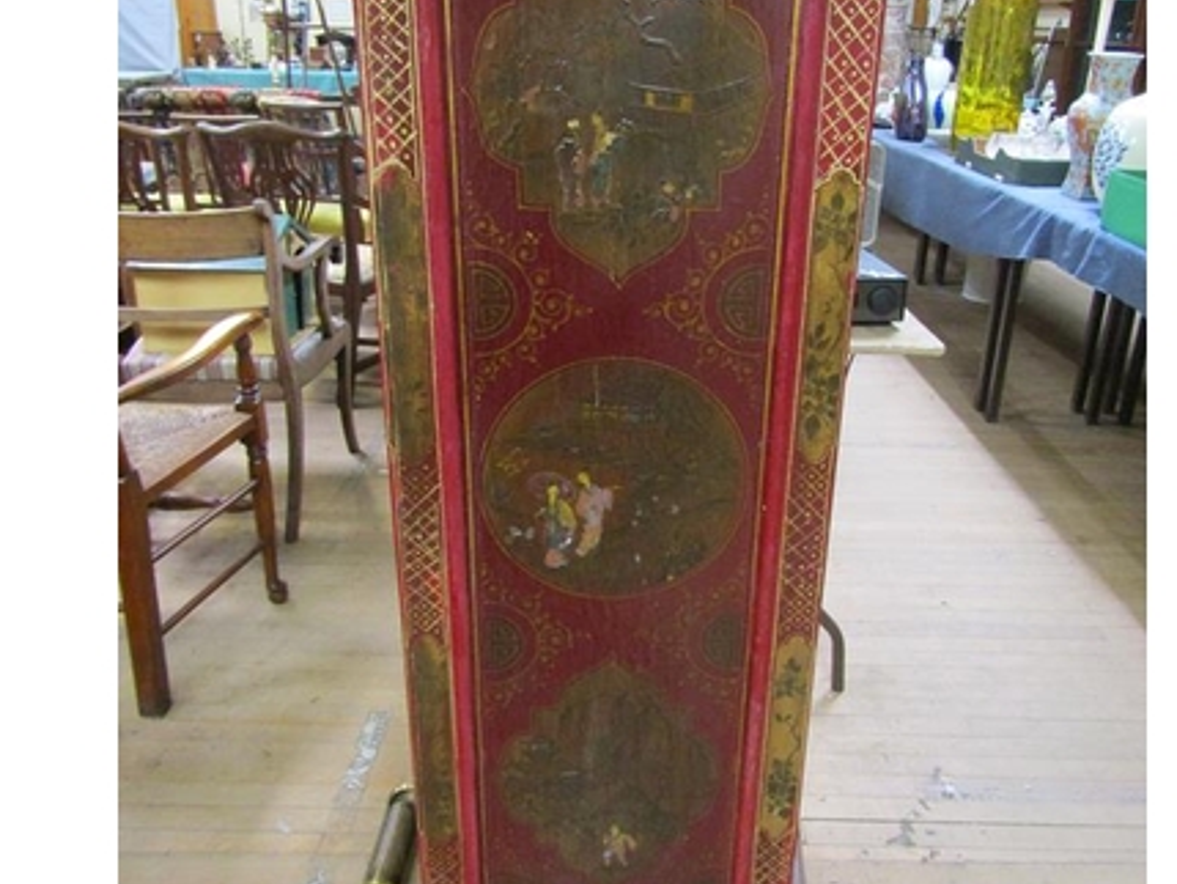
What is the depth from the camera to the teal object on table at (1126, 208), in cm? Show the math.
Opposite edges: (1126, 168), (1126, 242)
Actual span across the line of sight ≈ 17.9 cm
Apparent span = 242 - 168 = 74 px
Focal length ≈ 910 px
Distance = focal length · actual span / apparent span = 910 · 17.9 / 74 = 220.1 cm
